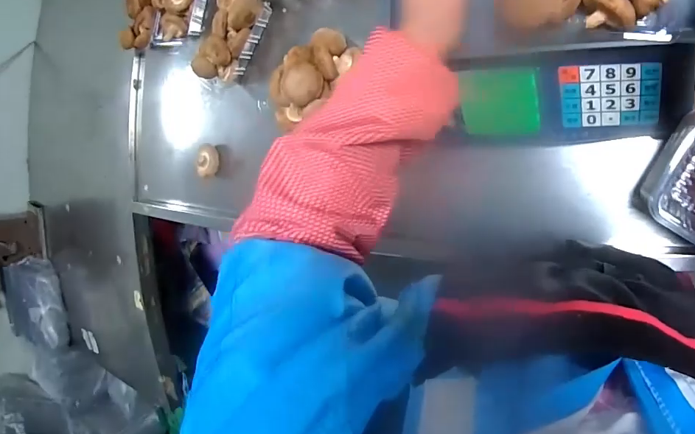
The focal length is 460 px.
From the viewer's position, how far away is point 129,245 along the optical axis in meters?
0.92

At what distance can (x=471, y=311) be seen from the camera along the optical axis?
10.14 inches

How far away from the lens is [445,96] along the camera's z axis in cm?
34.8

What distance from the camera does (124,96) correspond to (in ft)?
2.85

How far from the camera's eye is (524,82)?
43.2 cm
